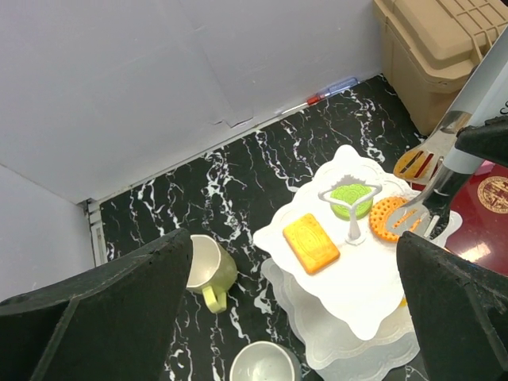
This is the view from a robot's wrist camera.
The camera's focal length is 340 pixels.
[request] The orange rectangular pastry is fixed in place; which horizontal direction should the pale yellow-green mug be shifted to reach it?
[reply] right
[request] Should the gripper translate right or left in the image frame to decrease separation from the green round biscuit?
[reply] right
[request] On screen, relative to the green round biscuit, is the pale yellow-green mug up or down?
[reply] down
[request] Taking the orange rectangular pastry as the reference, is the pale yellow-green mug closer or farther from the camera's point of view?
[reply] farther
[request] Moving forward 64 mm, would the gripper's fingertips go farther than the green round biscuit? Write 1 for yes and 0 for no.
[reply] 0
